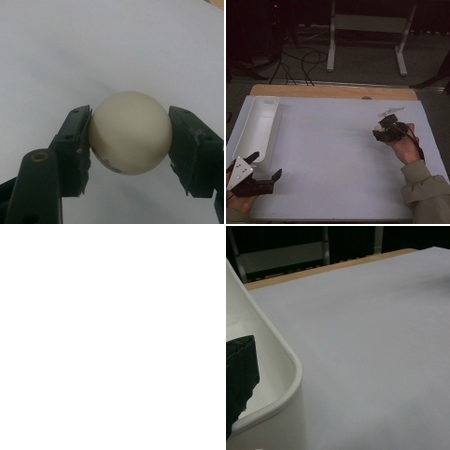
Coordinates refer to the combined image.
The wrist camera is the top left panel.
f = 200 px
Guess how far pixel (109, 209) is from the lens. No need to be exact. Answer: 0.16 m
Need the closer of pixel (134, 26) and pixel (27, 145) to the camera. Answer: pixel (27, 145)
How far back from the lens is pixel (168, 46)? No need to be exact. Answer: 0.22 m
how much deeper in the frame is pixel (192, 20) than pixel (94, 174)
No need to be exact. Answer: 0.07 m
